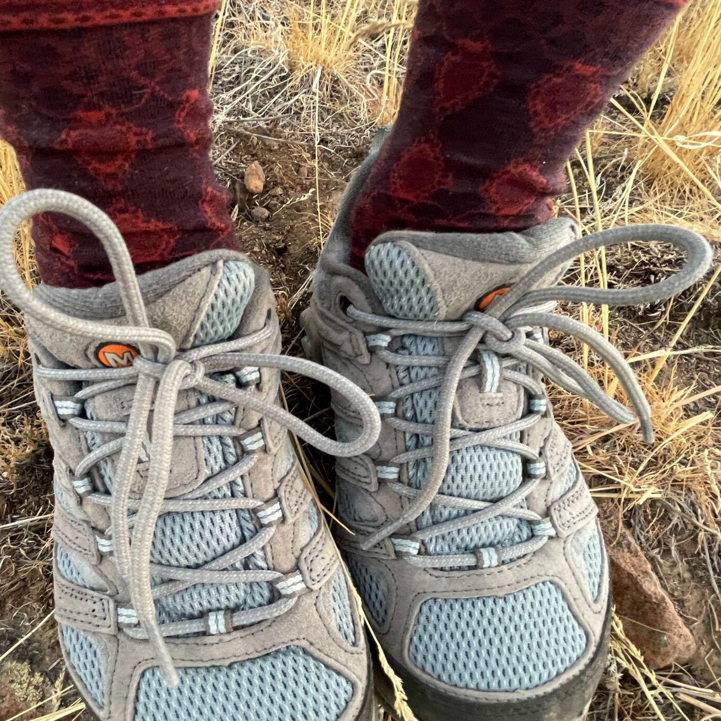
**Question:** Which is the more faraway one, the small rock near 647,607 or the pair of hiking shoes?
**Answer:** the small rock

